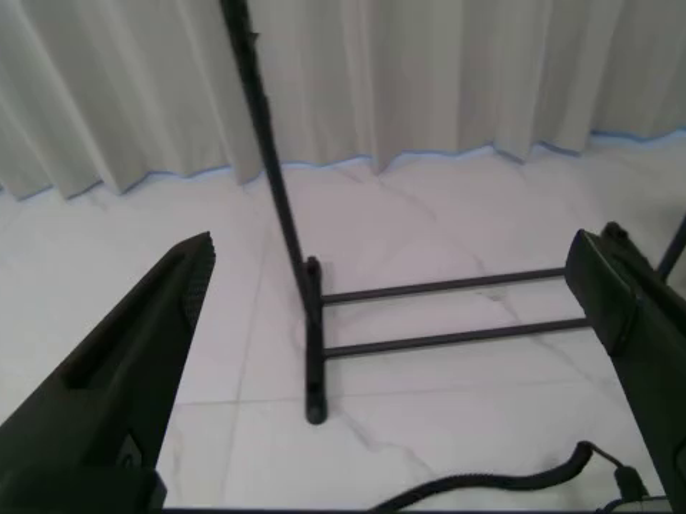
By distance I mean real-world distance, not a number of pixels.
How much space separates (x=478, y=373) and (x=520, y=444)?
5.83 inches

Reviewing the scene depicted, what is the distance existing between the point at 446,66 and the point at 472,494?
1035 millimetres

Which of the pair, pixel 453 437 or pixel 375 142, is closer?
pixel 453 437

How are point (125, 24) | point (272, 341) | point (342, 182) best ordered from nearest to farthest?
1. point (272, 341)
2. point (125, 24)
3. point (342, 182)

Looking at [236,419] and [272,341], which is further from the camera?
[272,341]

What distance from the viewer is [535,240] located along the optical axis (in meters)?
1.114

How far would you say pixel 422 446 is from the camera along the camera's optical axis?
0.771 metres

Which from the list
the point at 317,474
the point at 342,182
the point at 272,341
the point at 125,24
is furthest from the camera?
the point at 342,182

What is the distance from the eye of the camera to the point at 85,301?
1.109m

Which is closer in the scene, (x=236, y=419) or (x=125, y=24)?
(x=236, y=419)

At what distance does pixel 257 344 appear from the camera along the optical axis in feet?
3.171

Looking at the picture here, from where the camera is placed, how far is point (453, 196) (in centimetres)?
127.6

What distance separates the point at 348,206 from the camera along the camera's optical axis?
1.291 meters

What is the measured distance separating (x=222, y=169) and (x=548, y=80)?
0.988m

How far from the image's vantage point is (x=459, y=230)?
3.834 feet

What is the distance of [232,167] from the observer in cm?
138.0

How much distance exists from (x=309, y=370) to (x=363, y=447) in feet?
0.551

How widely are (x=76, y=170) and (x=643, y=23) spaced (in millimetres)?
1645

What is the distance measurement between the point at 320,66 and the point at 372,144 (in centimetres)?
25.6

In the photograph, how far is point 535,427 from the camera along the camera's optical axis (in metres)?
0.773

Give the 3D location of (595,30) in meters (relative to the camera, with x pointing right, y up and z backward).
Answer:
(0.633, 0.568, -1.131)

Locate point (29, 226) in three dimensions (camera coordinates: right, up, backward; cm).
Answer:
(-92.0, 9.0, -136.1)

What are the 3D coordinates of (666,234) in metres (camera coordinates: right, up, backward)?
(0.782, 0.053, -1.084)
